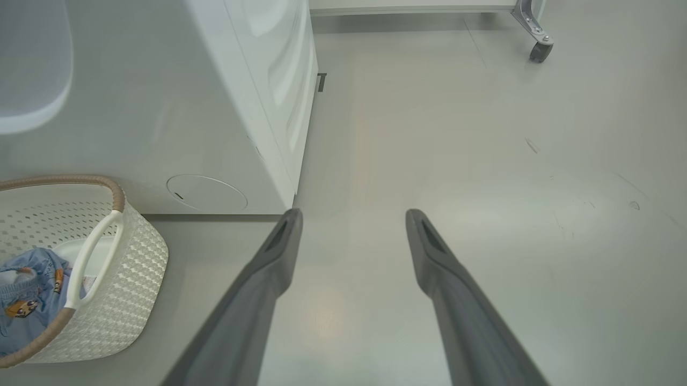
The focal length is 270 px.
### Does the camera see the caster wheel located at x=539, y=51 at a greater distance than the spot at pixel x=596, y=366?
yes

### How far away from the viewer does the spot at pixel x=58, y=274 sit (mm)? Leave out the unit.
370

### Need depth of the grey floor located at x=483, y=161 from the camera. (in mm) Leave out the unit.
501

